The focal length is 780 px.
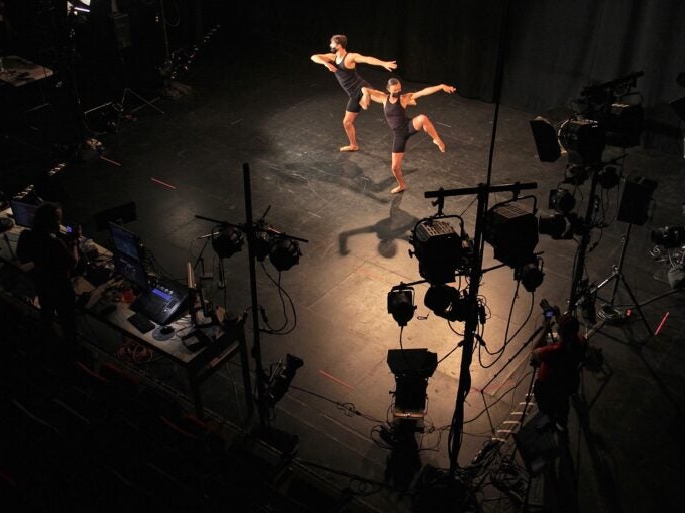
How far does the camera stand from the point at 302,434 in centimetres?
632

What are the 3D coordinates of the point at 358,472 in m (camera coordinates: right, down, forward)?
(0.12, 1.66, 6.00)

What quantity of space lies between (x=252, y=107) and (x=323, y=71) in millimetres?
1699

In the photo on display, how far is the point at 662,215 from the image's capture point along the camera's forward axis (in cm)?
906

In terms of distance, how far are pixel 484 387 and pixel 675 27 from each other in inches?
225

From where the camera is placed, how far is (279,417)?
6.48 metres

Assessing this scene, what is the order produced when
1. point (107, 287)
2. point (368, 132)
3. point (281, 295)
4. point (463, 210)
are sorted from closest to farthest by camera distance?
point (107, 287)
point (281, 295)
point (463, 210)
point (368, 132)

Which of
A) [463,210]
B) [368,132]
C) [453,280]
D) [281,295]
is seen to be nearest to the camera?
[453,280]

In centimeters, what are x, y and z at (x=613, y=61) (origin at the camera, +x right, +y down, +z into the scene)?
(358, -258, 1041)

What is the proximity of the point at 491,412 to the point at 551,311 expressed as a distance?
1086 millimetres

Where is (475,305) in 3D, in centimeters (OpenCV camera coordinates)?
(81, 30, 477)

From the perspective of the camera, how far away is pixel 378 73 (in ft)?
42.5

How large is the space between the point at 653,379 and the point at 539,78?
5.80 metres

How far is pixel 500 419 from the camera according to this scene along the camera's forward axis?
647 centimetres

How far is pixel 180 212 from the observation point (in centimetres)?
922

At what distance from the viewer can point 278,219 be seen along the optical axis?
905cm

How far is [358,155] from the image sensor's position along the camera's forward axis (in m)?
10.4

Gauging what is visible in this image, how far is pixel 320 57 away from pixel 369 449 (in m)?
5.85

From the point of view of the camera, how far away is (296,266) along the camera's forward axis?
8.24 metres

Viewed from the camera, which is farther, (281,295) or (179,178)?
(179,178)

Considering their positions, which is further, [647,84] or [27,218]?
[647,84]

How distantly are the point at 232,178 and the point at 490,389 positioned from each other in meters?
4.67
